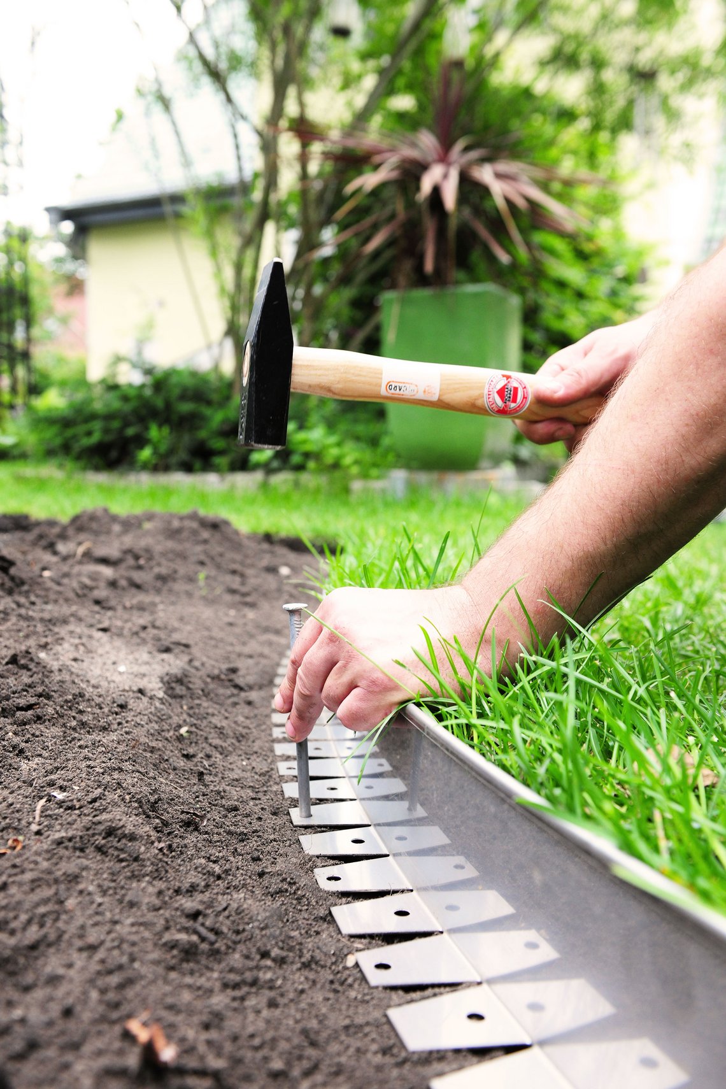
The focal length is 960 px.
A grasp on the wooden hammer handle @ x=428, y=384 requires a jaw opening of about 3cm.
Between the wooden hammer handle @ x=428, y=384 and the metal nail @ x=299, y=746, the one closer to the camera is the metal nail.
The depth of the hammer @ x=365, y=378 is 73cm.
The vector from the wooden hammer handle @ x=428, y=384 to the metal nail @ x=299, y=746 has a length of 29cm.
